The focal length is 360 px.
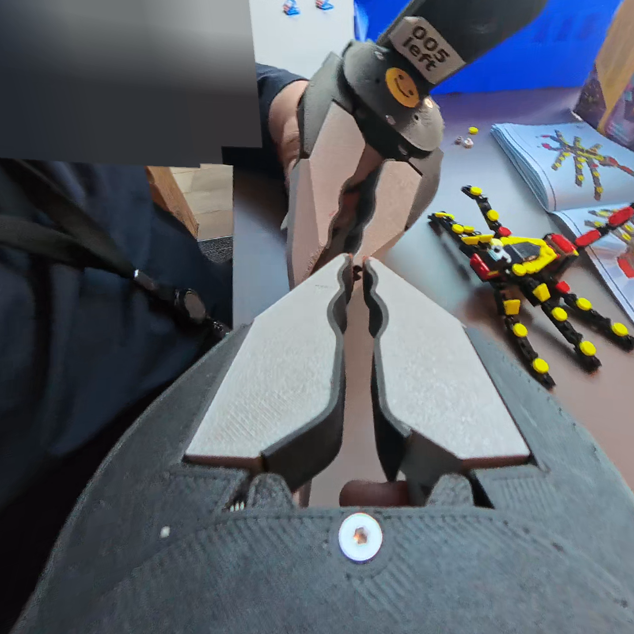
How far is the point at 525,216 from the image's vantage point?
0.885ft

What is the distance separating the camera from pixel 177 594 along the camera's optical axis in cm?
4.9

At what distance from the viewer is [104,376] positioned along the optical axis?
0.241 meters

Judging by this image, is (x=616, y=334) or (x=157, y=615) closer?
(x=157, y=615)

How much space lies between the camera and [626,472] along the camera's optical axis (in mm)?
165

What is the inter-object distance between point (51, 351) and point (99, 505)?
0.195 m

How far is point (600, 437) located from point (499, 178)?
23.0 cm

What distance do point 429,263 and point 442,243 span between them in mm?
24

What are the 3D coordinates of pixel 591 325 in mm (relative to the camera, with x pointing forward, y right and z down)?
(209, 177, 5)

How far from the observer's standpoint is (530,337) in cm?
21.1

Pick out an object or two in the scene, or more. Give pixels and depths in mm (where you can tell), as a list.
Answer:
- black-yellow-red lego spider [526,272]: 209 mm
- blue bin [577,20]: 318 mm
- grey desk [623,465]

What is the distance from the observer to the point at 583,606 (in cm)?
4.3

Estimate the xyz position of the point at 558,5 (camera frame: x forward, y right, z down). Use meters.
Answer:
(0.308, 0.243, -0.315)

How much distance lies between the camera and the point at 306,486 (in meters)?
0.184

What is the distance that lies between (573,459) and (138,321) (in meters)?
0.262

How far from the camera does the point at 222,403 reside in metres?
0.078

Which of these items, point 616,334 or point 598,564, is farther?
point 616,334
